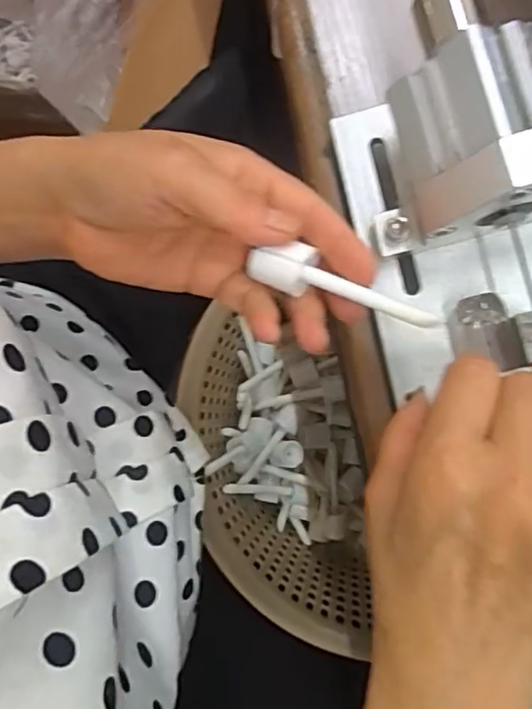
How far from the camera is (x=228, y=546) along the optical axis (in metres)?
0.453

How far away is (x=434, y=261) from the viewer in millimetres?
273

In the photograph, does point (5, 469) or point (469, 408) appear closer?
point (469, 408)

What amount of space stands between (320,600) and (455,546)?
1.020 feet

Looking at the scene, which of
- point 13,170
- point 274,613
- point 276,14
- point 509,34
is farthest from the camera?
point 274,613

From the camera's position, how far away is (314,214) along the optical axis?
0.235m

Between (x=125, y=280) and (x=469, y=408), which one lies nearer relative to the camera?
(x=469, y=408)

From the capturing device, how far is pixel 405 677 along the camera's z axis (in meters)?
0.197

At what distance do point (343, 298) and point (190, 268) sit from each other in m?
0.066

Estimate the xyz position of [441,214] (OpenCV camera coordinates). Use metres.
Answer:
(0.069, -0.056, 0.230)

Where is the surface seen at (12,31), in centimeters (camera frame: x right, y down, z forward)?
(-43.1, -55.7, 105.3)

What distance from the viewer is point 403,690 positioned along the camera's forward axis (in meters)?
0.197

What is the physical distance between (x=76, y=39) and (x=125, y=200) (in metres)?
0.538

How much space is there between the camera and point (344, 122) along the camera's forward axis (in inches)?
11.21

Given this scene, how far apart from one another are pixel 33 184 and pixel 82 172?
29 millimetres

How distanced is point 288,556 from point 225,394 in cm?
13.5

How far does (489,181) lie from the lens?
8.17 inches

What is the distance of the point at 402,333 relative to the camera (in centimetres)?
27.4

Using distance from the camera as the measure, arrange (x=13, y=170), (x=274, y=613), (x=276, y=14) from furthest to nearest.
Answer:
(x=274, y=613)
(x=276, y=14)
(x=13, y=170)

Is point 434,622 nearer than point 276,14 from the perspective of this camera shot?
Yes

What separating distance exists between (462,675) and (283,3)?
1.020 feet

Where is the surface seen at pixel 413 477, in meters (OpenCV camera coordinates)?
(0.046, 0.037, 0.191)

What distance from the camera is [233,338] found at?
503 mm
